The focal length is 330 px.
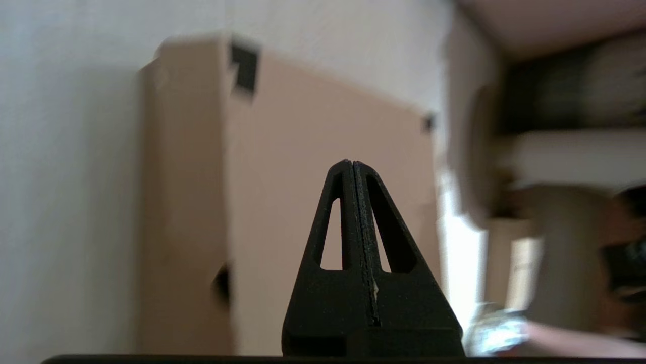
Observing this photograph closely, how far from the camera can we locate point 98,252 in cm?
26.3

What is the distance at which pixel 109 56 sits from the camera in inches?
10.44

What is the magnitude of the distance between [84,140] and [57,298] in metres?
0.12

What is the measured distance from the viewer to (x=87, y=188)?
0.852 ft

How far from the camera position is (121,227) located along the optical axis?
0.906ft

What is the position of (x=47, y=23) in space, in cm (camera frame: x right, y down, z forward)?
(-20.0, -11.8, 23.6)

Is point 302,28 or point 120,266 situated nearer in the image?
point 120,266

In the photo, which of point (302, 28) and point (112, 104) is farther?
point (302, 28)

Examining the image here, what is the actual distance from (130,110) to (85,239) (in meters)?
0.11

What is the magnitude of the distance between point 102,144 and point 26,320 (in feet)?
0.45

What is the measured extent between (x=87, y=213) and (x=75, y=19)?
0.15m

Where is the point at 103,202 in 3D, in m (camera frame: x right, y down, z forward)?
(-0.180, 0.013, 0.268)

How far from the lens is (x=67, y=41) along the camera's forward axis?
0.24 m

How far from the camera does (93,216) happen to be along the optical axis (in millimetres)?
262

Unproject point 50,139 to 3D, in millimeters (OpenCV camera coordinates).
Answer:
(-202, -35, 241)

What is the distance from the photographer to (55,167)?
0.24 meters

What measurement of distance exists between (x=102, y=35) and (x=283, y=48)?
19.8 cm

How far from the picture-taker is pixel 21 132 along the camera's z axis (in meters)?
0.23

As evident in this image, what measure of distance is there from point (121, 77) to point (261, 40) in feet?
0.53

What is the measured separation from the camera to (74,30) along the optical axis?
0.813 ft
